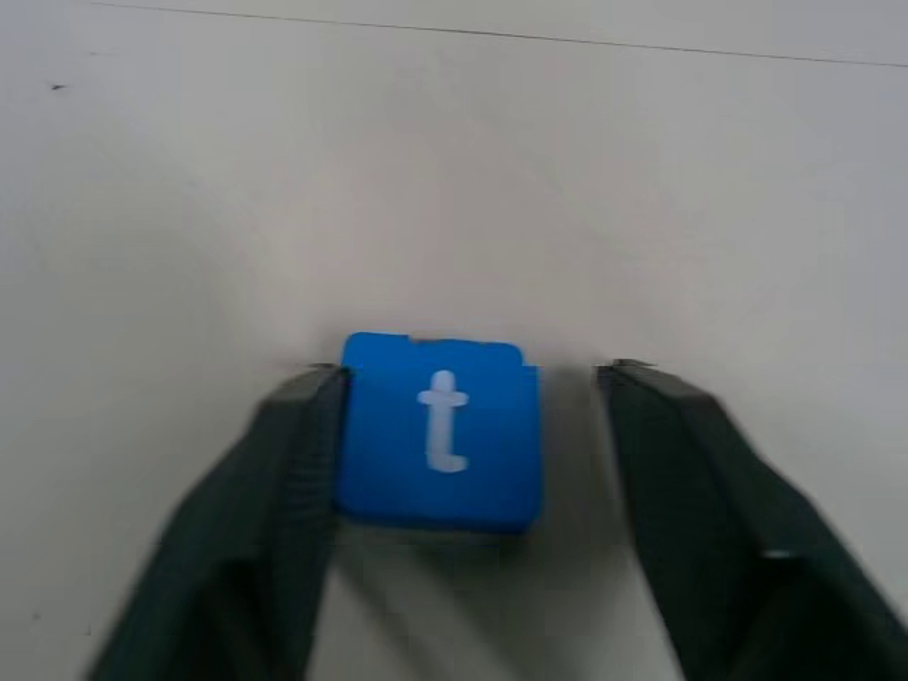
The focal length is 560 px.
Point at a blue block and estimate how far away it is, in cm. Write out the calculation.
Position in the image: (440, 453)
Opposite edges: (345, 427), (539, 438)
Size in pixels = √((539 − 345)² + (438 − 427)²) = 194 px
Actual size ≈ 3.2 cm
Depth = focal length × actual size ÷ size in pixels = 560 × 3.2 ÷ 194 = 9.2 cm
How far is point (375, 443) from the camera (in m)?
0.093
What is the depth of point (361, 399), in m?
0.097
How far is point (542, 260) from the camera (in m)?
0.118
